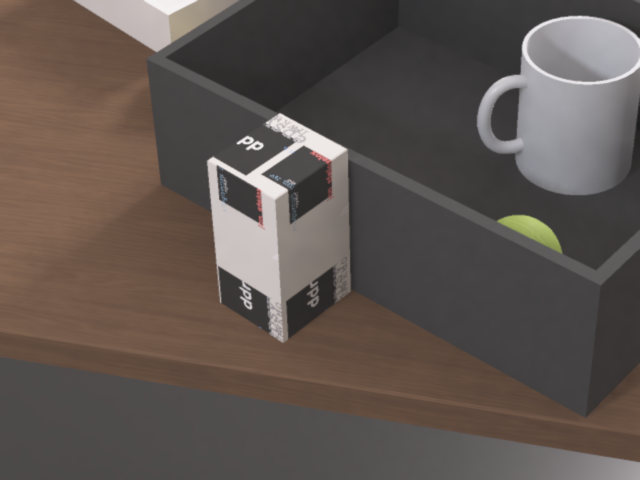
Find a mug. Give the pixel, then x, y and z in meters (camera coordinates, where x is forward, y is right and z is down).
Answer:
[569, 115], at (1.217, 0.186, -0.093)

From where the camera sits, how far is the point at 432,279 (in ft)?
3.685

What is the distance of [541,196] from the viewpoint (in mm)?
1264

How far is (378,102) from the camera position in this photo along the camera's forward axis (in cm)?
136.4

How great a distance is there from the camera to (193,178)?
1258 mm

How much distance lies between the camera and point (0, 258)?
1.231 metres

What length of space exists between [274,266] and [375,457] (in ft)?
2.793

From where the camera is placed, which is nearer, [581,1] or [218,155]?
[218,155]

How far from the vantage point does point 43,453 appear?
1940 mm

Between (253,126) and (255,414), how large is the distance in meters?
0.861

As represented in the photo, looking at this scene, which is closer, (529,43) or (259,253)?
(259,253)

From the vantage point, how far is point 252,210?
1.093 meters

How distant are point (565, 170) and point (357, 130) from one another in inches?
7.18

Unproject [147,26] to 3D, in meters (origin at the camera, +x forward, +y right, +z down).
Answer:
(1.426, -0.151, -0.187)

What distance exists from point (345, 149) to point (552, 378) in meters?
0.207

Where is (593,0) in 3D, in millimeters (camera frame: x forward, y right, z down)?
(1284, 215, -189)

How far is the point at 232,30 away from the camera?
1266 mm

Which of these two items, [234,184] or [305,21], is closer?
[234,184]
